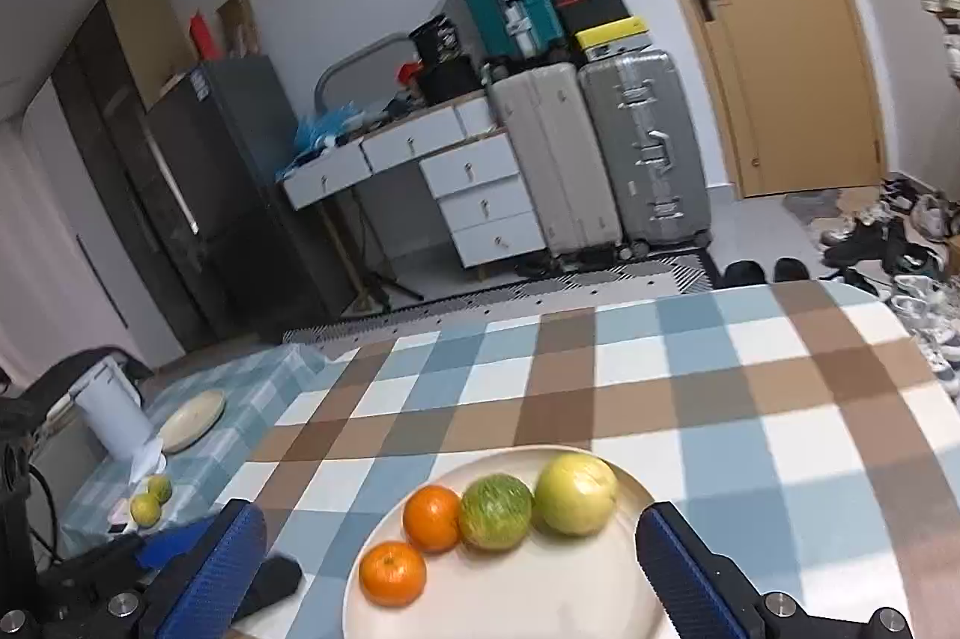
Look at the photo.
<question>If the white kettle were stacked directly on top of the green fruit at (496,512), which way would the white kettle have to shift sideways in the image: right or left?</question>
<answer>Right</answer>
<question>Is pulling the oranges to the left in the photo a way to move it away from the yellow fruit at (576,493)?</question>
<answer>Yes</answer>
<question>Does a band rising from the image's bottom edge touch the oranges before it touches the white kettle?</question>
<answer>Yes</answer>
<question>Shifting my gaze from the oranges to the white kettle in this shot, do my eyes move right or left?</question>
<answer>Left</answer>
